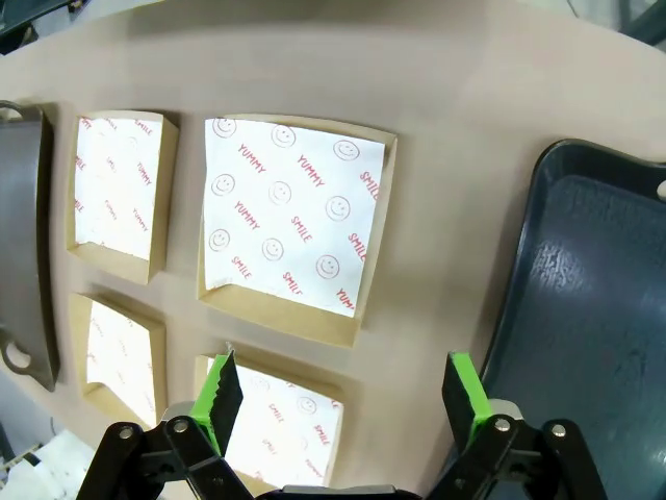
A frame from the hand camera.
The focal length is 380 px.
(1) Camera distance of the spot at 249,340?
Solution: Looks like 12.0in.
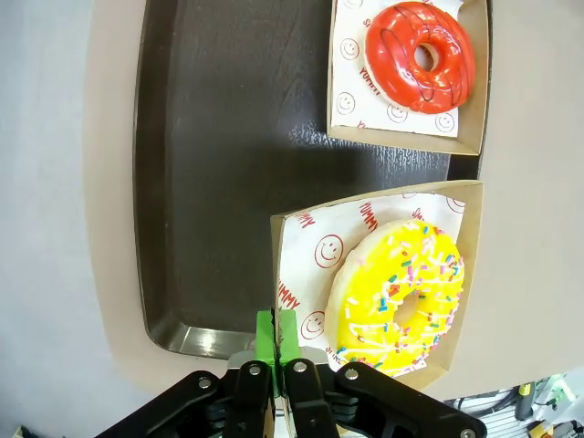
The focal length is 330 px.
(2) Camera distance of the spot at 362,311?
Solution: Looks like 6.1in.
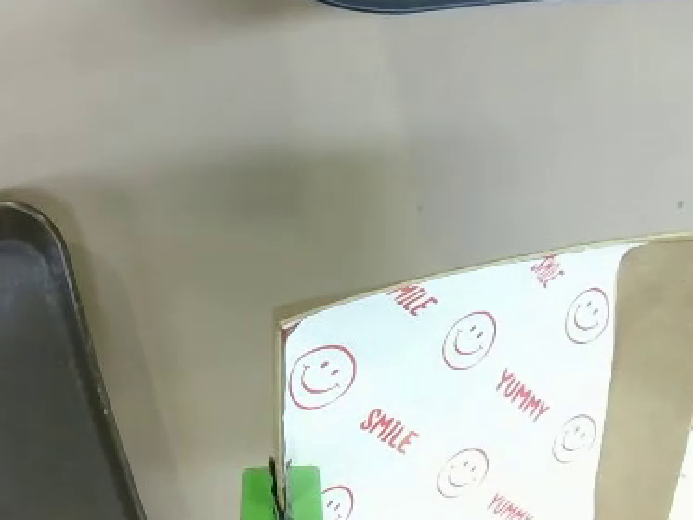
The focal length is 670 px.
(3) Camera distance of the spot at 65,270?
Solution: Looks like 12.2in.
